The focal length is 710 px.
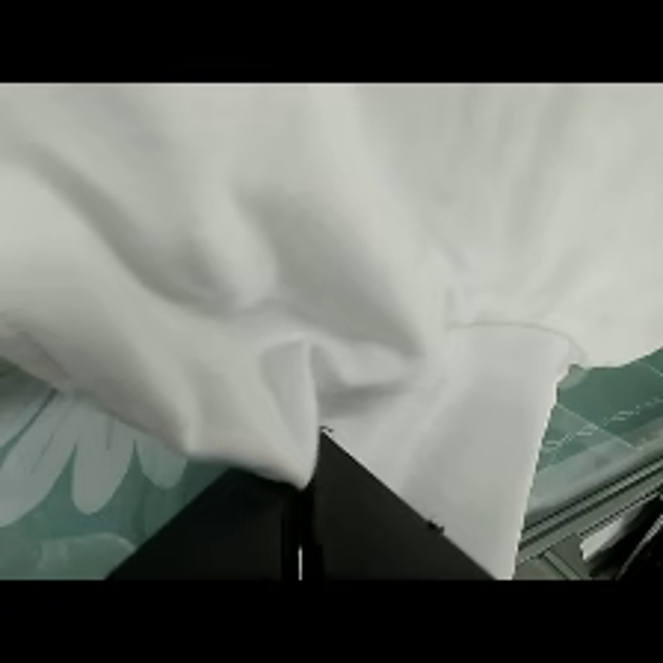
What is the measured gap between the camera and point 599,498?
0.460 metres

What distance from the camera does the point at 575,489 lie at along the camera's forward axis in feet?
1.390

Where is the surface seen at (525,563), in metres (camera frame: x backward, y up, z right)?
(-0.396, -0.123, 0.120)

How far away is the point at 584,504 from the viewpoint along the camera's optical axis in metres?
0.448

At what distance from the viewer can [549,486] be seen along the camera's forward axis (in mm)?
387

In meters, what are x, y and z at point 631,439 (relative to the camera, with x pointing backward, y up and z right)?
(-0.427, -0.058, 0.194)

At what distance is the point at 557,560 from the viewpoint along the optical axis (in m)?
0.408

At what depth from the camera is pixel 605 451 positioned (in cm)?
41.3

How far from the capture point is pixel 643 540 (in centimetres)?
56.1

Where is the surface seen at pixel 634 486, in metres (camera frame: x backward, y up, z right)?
(-0.484, -0.098, 0.222)

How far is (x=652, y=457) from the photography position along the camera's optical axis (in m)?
0.490

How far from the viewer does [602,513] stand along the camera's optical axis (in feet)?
1.502
